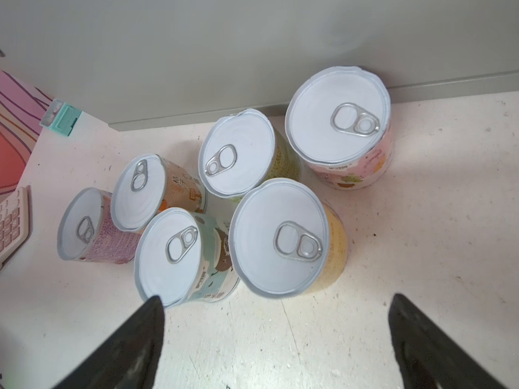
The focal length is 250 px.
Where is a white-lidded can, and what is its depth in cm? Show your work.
Position in the image: (338, 111)
Edges: (286, 132), (390, 124)
Size in the image = sqrt((390 - 286)**2 + (132 - 124)**2) = 104 px
Real size ~ 7.3 cm
Distance = focal length * real size / size in the image = 250 * 7.3 / 104 = 17.5 cm
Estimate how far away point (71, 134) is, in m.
0.488
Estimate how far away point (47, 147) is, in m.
0.517
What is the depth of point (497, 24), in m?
0.146
